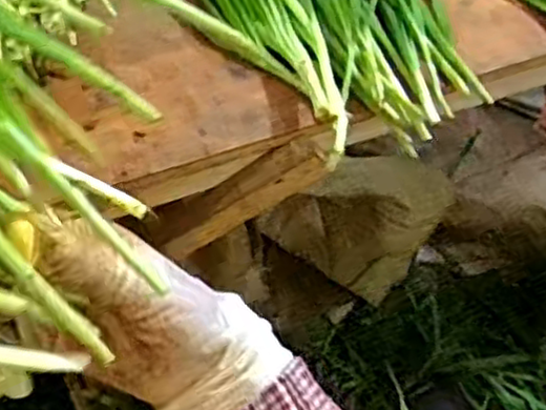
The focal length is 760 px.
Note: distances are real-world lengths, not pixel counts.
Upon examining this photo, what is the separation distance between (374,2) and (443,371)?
1.613ft

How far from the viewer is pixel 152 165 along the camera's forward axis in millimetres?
462

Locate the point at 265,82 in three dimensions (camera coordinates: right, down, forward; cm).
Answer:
(-0.6, -8.4, 51.3)

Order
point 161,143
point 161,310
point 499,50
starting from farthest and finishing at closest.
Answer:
point 499,50, point 161,143, point 161,310

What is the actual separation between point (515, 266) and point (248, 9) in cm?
47.7

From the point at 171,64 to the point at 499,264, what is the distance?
0.51 m

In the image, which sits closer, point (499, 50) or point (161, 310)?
point (161, 310)

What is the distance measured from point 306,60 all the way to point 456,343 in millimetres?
496

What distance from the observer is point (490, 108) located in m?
0.94

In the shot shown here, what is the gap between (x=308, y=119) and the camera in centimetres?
49.5

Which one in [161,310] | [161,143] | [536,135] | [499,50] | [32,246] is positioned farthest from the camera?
[536,135]

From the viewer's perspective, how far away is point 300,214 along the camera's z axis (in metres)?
0.87

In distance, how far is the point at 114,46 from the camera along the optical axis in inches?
19.86

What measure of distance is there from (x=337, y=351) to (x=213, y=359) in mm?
597

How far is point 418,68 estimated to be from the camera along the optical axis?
515mm

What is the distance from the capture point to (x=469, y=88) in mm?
515

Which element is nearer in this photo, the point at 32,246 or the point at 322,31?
the point at 32,246

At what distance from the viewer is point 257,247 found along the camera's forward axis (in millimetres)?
847

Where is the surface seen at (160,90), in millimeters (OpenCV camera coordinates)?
(-76, -76, 496)

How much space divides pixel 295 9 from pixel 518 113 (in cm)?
46.8

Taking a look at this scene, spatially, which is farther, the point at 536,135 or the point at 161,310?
the point at 536,135

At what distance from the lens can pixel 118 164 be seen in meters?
0.46

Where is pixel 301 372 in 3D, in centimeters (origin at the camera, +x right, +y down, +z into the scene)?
(1.1, 6.9, 32.1)
